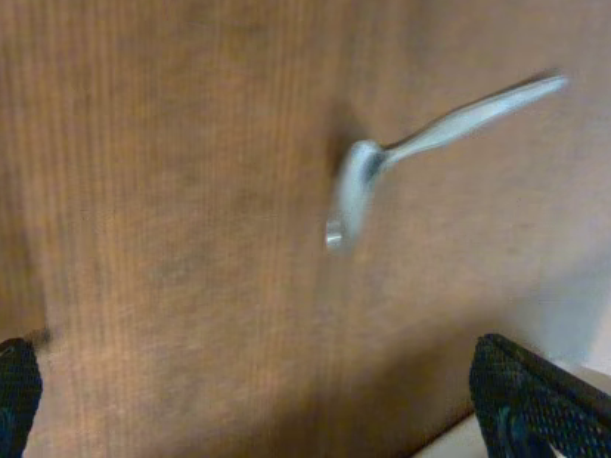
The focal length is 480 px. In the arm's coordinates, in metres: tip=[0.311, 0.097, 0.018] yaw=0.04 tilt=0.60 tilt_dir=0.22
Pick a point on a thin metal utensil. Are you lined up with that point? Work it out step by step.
Thin metal utensil: at (369, 160)
Going straight down, the gripper lands at: (182, 290)
Error right in the picture ≈ 0.062 m
Error up in the picture ≈ 0.025 m
Picture right, in the arm's axes = (cos(yaw), sin(yaw)) = (cos(0.04), sin(0.04)) = (0.999, 0.040)
Picture up, in the arm's axes = (-sin(yaw), cos(yaw)) = (-0.040, 0.999)
Move = error right × picture right + error up × picture up = 0.062 × (0.999, 0.040) + 0.025 × (-0.040, 0.999) = (0.061, 0.027) m
Target = tip + move = (0.311, 0.097) + (0.061, 0.027) = (0.372, 0.124) m
Distance to move = √(0.061² + 0.027²) = 0.067 m
Lined up (within 0.02 m)? 0.067 ≥ 0.02, so no
